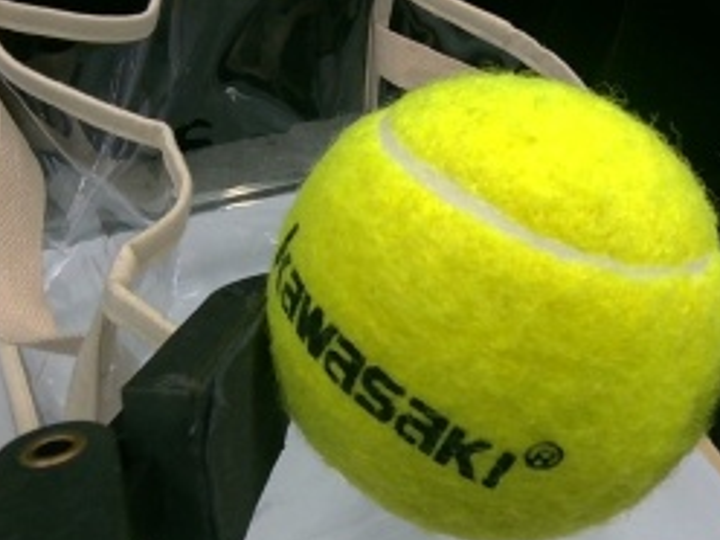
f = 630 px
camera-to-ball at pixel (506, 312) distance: 6.3 cm
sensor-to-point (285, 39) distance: 35.7 cm
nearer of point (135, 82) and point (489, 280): Point (489, 280)
